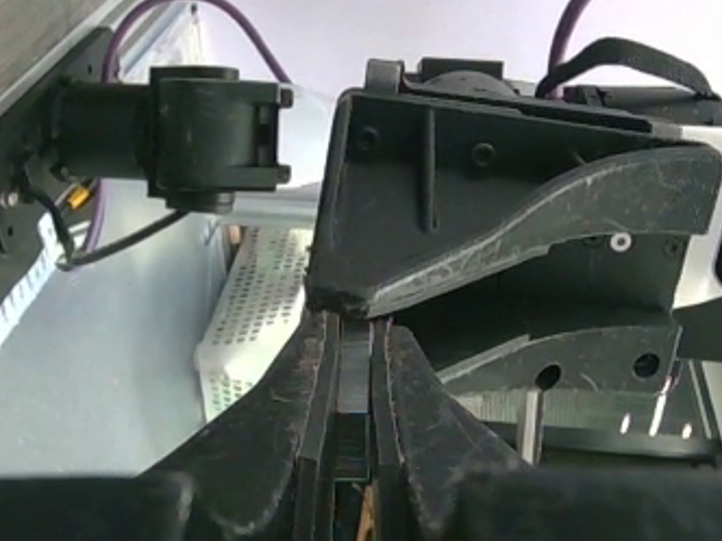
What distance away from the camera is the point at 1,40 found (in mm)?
490

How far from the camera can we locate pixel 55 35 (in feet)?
1.824

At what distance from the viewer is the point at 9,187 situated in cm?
49.8

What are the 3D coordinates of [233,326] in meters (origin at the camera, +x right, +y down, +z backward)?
(-0.136, 0.060, -0.918)

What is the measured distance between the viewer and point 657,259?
0.237 meters

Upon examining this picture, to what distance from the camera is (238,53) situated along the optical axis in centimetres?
85.2

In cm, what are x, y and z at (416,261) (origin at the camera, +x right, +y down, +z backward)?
(1.1, -0.2, -17.3)

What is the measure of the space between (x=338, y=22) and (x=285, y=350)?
29.30 inches

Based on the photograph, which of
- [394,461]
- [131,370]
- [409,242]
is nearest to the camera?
[394,461]

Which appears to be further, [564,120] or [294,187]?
[294,187]

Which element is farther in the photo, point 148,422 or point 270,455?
point 148,422

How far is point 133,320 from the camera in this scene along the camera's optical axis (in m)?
0.727

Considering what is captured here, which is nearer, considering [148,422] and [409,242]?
[409,242]

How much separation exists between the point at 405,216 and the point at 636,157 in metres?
0.063

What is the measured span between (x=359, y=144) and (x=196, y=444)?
0.137 m

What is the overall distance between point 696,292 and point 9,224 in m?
0.398

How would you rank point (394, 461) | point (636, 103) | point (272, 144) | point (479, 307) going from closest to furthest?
point (394, 461), point (479, 307), point (636, 103), point (272, 144)

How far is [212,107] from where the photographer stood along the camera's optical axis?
49.9 centimetres

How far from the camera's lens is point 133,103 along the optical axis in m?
0.528

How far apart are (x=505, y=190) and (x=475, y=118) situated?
0.78 inches

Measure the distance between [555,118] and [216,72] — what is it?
0.329 metres

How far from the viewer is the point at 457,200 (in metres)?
0.206

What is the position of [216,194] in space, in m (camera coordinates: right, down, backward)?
(-0.088, -0.047, -0.519)
